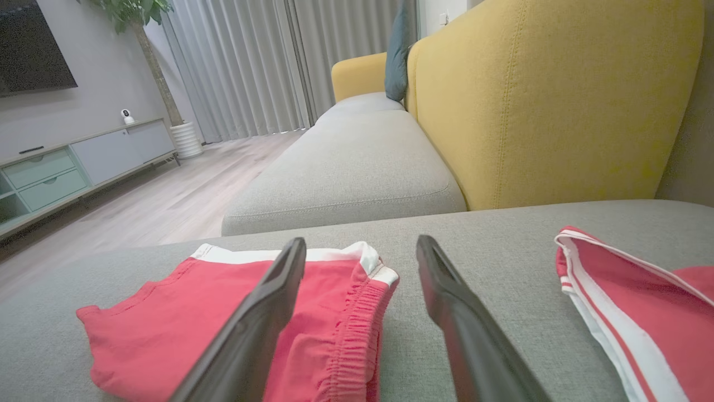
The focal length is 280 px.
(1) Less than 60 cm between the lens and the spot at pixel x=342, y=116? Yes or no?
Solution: no
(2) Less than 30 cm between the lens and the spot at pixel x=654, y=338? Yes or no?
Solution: yes
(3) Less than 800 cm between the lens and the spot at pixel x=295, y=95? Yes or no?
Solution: yes
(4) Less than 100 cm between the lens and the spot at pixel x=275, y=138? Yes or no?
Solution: no
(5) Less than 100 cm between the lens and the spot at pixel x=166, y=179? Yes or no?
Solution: no
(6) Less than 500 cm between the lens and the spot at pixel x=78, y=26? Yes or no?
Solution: yes
